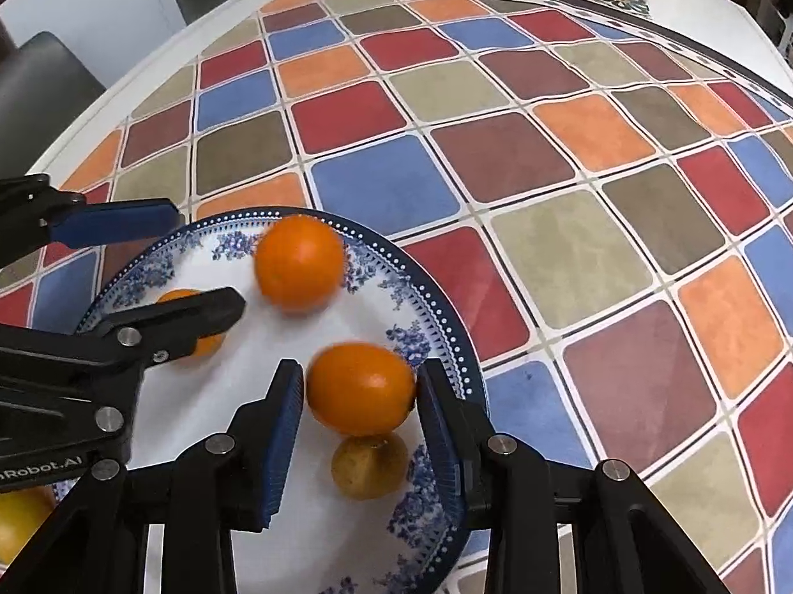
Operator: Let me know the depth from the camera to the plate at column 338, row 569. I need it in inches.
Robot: 4.5
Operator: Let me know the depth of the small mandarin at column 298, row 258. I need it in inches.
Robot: 6.0
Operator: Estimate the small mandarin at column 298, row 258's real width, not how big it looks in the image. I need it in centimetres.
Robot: 3.8
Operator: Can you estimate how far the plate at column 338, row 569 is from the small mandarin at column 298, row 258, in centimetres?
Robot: 12.2
